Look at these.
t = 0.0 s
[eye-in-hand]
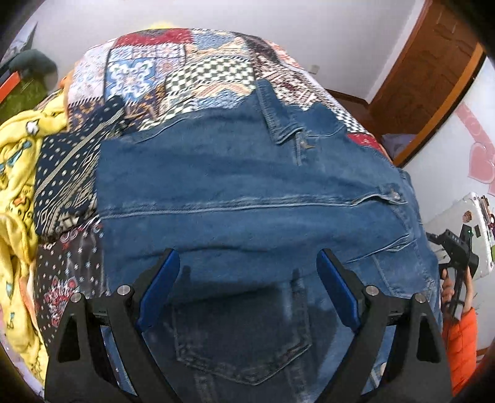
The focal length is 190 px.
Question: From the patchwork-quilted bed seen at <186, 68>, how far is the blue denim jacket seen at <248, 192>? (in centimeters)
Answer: About 32.3 cm.

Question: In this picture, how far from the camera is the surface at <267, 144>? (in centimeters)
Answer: 24.3 cm, roughly.

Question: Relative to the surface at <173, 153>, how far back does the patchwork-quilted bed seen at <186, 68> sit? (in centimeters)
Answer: Estimated 11.4 cm.

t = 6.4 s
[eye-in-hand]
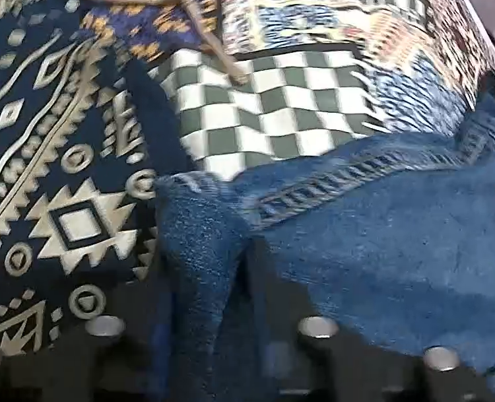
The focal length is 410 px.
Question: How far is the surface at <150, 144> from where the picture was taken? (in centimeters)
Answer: The surface at <150, 144> sits about 14.8 cm away.

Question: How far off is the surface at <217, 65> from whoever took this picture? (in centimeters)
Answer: Looks like 20.1 cm.

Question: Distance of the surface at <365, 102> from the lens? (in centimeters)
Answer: Around 19.2 cm.

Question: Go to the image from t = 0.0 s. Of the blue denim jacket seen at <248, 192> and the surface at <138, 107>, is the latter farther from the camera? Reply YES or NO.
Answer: YES

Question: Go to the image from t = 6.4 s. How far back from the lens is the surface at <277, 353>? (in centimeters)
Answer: Roughly 7.7 cm.

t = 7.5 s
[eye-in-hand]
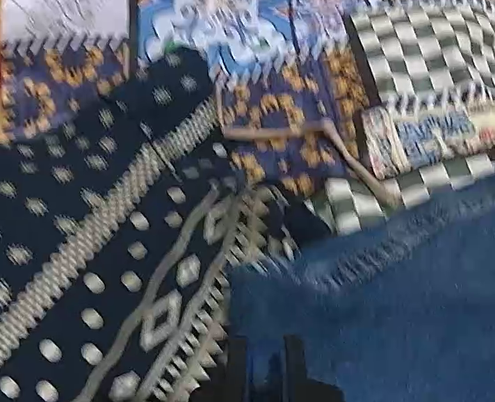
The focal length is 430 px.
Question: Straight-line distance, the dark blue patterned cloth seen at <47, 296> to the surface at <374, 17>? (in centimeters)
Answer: Roughly 28.8 cm in a straight line.

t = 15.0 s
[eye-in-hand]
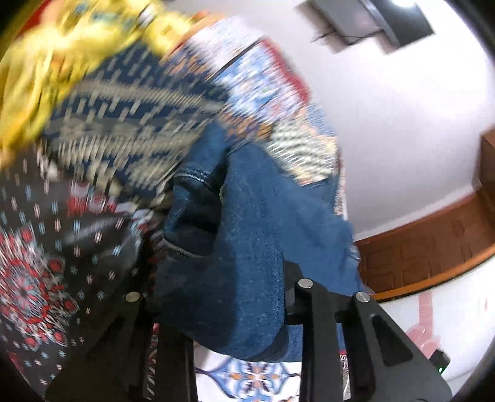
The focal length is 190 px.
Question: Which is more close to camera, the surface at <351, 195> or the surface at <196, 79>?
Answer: The surface at <196, 79> is closer to the camera.

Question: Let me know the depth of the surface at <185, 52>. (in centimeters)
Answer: About 25.9 cm.

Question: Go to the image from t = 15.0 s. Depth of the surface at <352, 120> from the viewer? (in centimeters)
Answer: Roughly 114.7 cm from the viewpoint.

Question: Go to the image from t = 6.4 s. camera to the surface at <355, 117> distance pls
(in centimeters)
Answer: About 18.7 cm.

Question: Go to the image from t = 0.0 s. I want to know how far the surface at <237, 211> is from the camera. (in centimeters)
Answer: 18.7 cm, roughly.

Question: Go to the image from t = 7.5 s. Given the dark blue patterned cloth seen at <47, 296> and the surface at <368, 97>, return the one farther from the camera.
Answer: That's the surface at <368, 97>.

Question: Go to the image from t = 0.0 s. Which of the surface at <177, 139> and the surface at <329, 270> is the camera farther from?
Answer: The more distant is the surface at <177, 139>.

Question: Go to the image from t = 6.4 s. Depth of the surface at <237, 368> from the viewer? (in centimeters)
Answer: 11.1 cm, roughly.

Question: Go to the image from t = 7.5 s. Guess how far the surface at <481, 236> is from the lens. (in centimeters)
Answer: I'd estimate 17.4 cm.

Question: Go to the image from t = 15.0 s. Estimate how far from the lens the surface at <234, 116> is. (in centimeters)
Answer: Estimated at 34.4 cm.

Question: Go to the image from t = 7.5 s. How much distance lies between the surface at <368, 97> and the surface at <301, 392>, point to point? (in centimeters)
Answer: I'd say 22.3 cm.

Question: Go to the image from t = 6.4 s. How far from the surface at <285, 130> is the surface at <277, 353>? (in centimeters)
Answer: I get 11.9 cm.

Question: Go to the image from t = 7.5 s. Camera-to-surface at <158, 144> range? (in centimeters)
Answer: Close to 25.3 cm.

